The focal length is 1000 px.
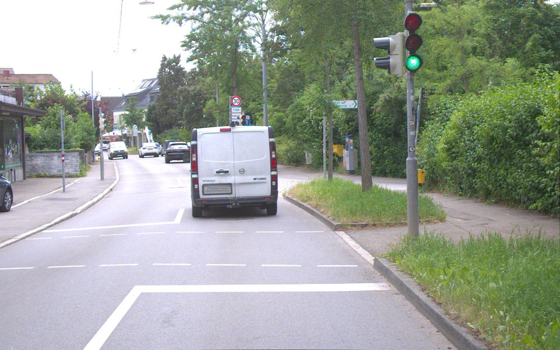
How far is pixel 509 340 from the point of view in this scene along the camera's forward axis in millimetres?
6902

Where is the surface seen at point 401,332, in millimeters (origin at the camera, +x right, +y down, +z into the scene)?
(1023, 1328, 8298)

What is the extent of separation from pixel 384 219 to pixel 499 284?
8.82 m

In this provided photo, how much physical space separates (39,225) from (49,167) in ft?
107

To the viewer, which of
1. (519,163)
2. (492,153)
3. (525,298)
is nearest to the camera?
(525,298)

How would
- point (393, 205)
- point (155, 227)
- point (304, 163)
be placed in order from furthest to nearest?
point (304, 163) → point (155, 227) → point (393, 205)

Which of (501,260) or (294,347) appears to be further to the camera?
(501,260)

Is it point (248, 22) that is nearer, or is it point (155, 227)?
point (155, 227)

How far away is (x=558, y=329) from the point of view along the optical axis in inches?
271

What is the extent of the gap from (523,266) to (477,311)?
5.29 feet

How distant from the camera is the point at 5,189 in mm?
25013

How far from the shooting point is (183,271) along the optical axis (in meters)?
12.2

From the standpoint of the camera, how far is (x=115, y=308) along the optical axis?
941 centimetres

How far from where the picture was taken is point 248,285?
10.9 metres

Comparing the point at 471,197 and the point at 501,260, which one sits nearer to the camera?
the point at 501,260

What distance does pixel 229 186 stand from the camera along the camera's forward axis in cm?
2038

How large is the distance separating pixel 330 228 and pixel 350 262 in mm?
4974

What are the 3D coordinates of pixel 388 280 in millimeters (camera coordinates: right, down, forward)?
(1242, 1215, 11225)

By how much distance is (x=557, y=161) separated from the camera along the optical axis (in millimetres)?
16278

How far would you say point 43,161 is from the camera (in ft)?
172

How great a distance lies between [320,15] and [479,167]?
5.68 meters

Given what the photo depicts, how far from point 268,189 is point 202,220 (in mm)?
1536

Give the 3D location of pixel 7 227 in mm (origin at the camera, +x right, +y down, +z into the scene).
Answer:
(-5543, 1141, 20484)
